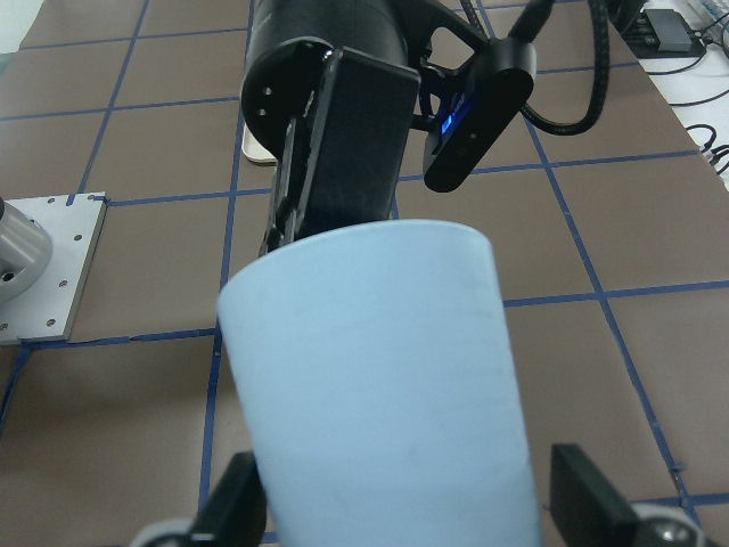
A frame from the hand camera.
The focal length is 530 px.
cup position in the image: (x=377, y=398)
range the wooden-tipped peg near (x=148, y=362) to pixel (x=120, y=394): not in the image
range to pixel (x=91, y=88): 99 cm
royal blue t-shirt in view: NO
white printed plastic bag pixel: white printed plastic bag not found
pixel (x=30, y=473) z distance from camera: 56 cm
